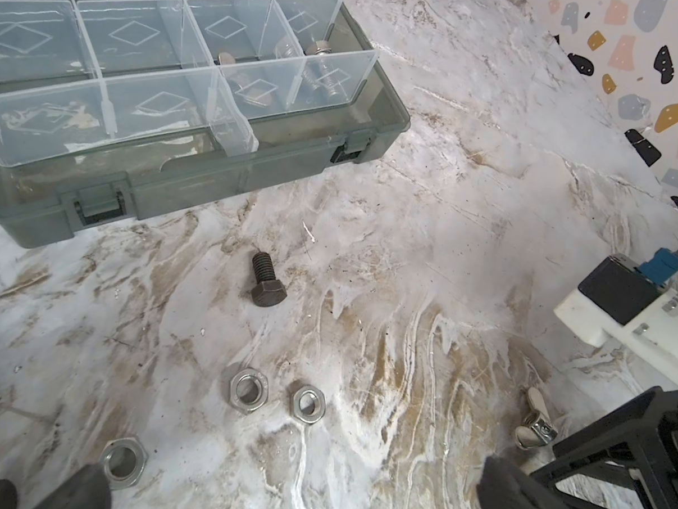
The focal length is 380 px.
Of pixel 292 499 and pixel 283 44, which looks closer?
pixel 292 499

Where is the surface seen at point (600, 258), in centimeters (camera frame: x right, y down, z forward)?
(26.8, 0.5, 42.7)

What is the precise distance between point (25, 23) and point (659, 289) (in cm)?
40.3

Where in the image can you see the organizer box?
(172, 190)

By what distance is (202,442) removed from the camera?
214mm

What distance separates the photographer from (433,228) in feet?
1.158

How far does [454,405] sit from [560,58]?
50.1 centimetres

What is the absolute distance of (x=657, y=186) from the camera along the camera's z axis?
53.0 cm

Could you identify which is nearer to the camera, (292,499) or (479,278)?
(292,499)

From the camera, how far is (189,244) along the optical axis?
258 millimetres

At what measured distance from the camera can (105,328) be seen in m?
0.216

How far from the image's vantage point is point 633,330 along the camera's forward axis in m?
0.228

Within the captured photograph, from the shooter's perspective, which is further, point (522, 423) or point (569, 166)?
point (569, 166)

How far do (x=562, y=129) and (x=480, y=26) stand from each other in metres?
0.163

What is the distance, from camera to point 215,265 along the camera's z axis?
0.853 ft

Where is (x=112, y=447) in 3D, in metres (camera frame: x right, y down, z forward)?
(-0.121, 0.096, 0.186)

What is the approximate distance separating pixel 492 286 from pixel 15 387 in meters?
0.355

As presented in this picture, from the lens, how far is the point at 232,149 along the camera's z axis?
0.905 feet
